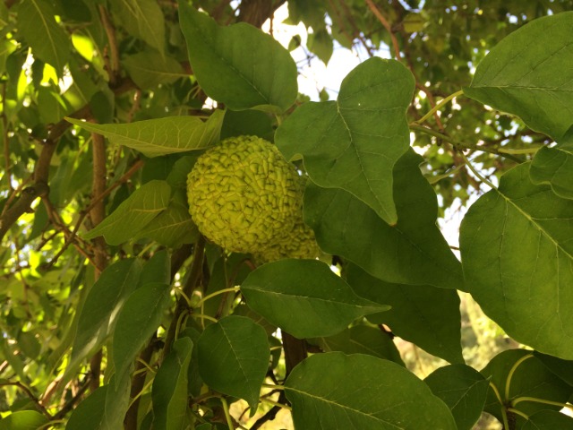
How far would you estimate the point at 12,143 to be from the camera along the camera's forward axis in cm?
146

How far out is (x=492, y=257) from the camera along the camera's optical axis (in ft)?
1.81

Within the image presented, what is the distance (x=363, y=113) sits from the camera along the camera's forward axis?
0.51 metres

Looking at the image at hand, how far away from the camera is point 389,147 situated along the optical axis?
1.49 feet

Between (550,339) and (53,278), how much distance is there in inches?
57.0

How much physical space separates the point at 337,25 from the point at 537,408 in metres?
1.43

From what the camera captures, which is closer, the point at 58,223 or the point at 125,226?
the point at 125,226

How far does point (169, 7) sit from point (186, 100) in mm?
606

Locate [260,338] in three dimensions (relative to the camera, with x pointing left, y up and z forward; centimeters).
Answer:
(3, -12, 56)

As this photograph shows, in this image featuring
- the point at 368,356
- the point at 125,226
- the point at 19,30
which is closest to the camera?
the point at 368,356

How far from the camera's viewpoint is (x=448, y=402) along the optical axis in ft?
1.98

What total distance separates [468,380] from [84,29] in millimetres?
1181

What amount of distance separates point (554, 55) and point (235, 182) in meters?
0.35

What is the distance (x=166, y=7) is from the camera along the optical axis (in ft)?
5.38

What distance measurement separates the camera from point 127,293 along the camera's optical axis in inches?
28.5

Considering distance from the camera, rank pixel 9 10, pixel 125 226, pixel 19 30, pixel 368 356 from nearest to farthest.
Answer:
pixel 368 356 → pixel 125 226 → pixel 19 30 → pixel 9 10

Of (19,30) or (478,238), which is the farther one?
(19,30)

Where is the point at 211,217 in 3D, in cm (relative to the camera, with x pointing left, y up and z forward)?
(9, 0, 65)

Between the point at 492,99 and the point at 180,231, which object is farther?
the point at 180,231

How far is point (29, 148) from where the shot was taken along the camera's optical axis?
5.42 feet

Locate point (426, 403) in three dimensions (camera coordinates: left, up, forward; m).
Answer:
(-0.13, -0.17, 0.51)

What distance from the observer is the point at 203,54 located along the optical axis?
2.13ft

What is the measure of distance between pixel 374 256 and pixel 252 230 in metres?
0.15
